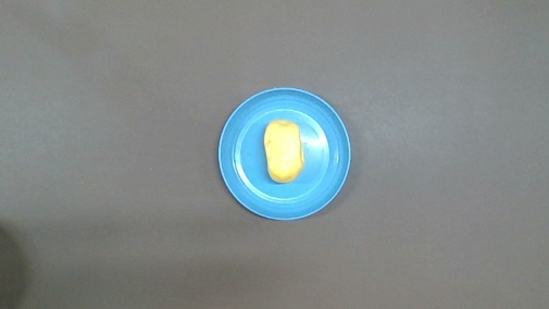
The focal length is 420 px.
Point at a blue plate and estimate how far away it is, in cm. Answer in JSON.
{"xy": [294, 200], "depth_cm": 64.6}
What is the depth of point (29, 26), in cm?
63.5
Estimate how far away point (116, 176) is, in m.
0.649
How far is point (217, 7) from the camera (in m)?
0.637
